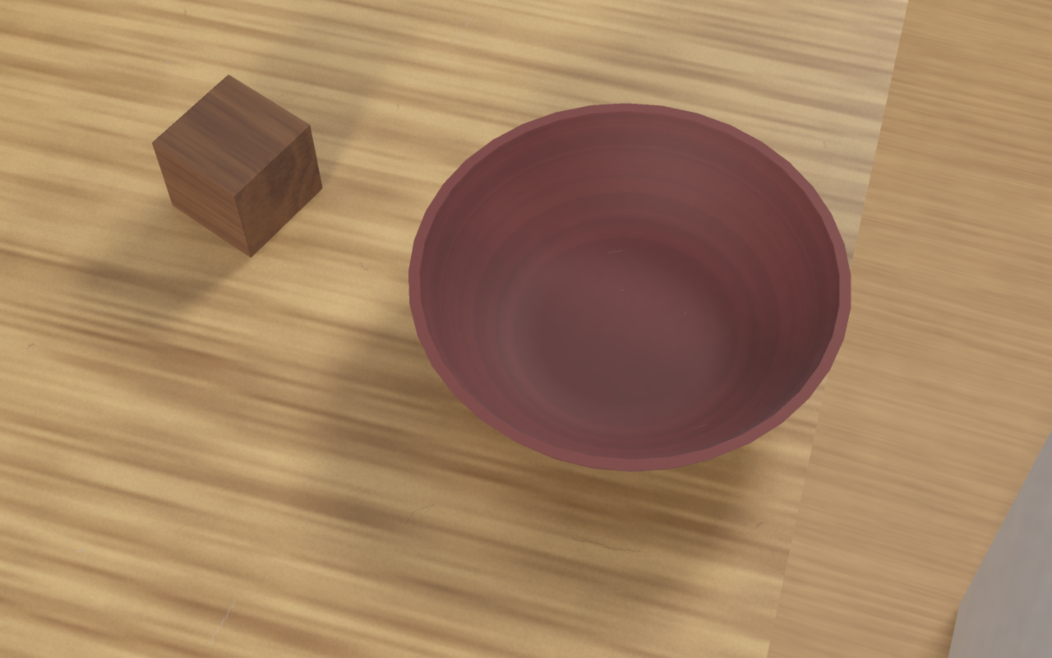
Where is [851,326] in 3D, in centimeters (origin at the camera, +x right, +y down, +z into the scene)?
(27.8, -0.2, 139.2)

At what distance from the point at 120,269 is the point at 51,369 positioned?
3.7 centimetres

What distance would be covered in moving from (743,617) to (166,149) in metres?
0.20

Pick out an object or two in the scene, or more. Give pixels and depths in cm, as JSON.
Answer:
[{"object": "bowl", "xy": [629, 286], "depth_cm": 46.4}]

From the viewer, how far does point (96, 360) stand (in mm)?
458

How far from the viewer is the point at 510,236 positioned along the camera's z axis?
0.46 m

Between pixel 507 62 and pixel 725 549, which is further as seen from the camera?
pixel 507 62

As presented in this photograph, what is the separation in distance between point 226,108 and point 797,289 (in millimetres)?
169

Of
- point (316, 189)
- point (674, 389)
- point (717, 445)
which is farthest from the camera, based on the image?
point (316, 189)

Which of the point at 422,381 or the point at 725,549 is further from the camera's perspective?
the point at 422,381

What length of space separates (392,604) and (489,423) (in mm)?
54

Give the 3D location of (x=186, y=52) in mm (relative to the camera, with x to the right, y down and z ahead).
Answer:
(-108, -88, 519)

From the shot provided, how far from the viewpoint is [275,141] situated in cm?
45.9

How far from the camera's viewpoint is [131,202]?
0.49m

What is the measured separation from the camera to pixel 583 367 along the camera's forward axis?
450 millimetres

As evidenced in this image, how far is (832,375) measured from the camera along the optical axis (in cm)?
136.6

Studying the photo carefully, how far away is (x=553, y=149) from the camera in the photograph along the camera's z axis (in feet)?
1.52

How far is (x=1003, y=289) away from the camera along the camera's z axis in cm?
140.9
